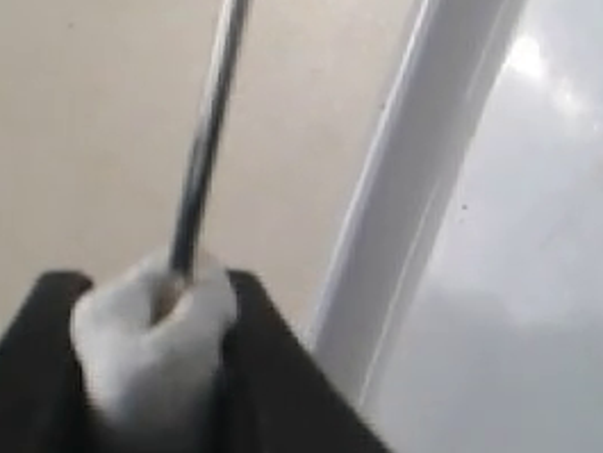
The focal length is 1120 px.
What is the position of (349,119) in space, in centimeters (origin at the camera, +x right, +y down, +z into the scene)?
(1.1, -2.5, 26.5)

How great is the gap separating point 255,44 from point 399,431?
100 millimetres

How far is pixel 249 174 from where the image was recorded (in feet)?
0.940

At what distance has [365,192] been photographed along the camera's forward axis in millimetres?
248

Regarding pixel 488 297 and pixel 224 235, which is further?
pixel 224 235

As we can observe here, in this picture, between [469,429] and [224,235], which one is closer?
[469,429]

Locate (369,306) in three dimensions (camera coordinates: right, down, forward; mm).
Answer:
(14, 17, 254)

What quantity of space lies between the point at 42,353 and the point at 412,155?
6.22 inches

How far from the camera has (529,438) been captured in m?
0.232

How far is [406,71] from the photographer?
0.241m

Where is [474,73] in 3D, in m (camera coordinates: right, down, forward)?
(0.036, -0.032, 0.238)

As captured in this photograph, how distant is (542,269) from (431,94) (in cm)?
4.1

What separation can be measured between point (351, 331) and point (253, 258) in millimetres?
40

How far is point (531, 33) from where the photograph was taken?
0.760 feet

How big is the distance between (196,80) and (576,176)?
0.114 m

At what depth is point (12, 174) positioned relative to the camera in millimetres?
360

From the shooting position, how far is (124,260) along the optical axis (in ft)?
1.048

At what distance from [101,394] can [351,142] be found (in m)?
0.175

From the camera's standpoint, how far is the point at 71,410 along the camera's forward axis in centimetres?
9.2

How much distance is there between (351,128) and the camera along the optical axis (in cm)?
26.4
